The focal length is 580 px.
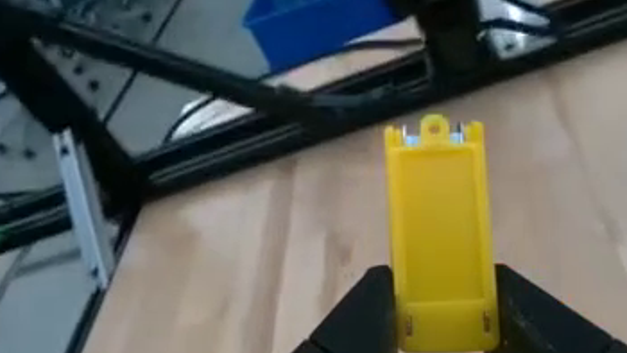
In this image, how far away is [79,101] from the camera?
1.843ft

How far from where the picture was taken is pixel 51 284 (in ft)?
7.344

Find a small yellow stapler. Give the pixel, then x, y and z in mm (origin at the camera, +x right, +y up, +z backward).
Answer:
(439, 230), at (20, -9, -91)

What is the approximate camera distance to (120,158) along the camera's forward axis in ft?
1.965

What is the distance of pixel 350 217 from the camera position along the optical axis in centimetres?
46.4

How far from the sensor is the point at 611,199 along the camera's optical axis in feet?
1.174

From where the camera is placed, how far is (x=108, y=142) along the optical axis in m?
0.588

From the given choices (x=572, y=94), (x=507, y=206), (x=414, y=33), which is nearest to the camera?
(x=507, y=206)

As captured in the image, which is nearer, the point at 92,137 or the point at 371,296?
the point at 371,296

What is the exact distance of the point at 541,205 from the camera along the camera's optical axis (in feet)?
1.252

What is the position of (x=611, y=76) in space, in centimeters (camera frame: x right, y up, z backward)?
(24.1, 8.1, -44.3)

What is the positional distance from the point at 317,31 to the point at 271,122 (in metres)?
1.639

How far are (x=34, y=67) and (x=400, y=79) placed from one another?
32.6cm

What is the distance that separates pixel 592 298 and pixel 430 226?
271 millimetres

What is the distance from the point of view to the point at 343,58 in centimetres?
66.2

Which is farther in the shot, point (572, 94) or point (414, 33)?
point (414, 33)

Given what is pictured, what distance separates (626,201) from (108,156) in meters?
0.469

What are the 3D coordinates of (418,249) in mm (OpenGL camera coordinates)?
(17, -12, -92)
